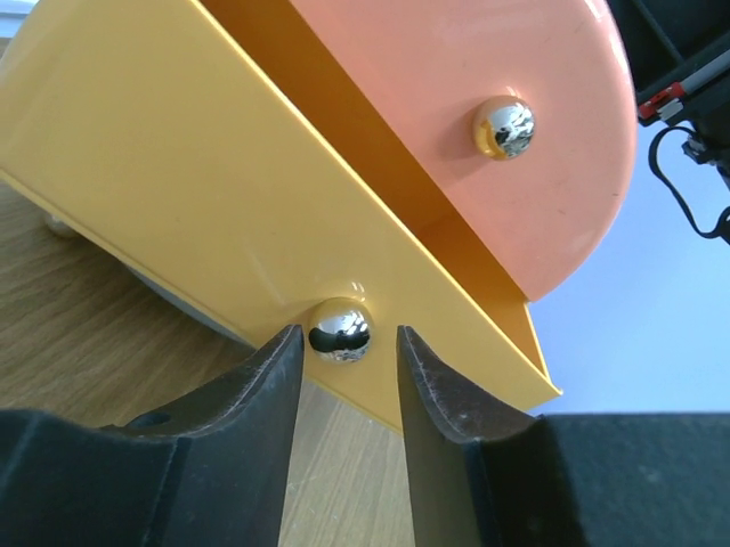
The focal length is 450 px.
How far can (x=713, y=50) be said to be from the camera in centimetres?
20.0

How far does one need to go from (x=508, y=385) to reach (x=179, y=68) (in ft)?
0.55

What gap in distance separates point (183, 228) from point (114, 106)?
1.40 inches

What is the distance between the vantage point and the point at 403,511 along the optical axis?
36.1 cm

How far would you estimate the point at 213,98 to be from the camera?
111mm

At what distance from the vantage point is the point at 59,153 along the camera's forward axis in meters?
0.11

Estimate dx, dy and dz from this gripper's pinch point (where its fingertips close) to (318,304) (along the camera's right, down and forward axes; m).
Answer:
(-0.010, -0.010, 0.003)

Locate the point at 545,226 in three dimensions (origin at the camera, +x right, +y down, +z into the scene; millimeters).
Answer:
(81, -24, 203)

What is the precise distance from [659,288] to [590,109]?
566mm

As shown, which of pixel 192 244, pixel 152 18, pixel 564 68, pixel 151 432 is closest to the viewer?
pixel 151 432

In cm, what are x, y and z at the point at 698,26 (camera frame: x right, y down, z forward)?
(15.3, -11.7, 20.5)

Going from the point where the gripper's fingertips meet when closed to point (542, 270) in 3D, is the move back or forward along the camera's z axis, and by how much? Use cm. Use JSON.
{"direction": "forward", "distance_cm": 7.3}

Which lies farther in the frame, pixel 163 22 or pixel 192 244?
pixel 192 244

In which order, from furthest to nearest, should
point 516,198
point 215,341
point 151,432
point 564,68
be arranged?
point 215,341 > point 516,198 > point 564,68 > point 151,432

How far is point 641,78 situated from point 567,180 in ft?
0.27

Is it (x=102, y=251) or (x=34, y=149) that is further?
(x=102, y=251)

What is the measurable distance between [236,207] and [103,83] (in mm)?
43

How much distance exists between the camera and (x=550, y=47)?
149 mm

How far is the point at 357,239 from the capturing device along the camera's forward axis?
5.51 inches

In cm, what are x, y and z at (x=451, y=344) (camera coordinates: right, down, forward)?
(3.2, 2.6, 17.4)

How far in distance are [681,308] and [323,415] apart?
1.835ft

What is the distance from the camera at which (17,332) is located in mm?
197

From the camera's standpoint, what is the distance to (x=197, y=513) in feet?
0.20

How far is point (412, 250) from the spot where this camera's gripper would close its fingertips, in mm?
35

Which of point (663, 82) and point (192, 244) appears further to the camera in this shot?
point (663, 82)

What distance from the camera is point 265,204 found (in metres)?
0.13

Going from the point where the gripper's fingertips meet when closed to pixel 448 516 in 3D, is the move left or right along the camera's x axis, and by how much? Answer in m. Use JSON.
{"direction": "right", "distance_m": 0.018}
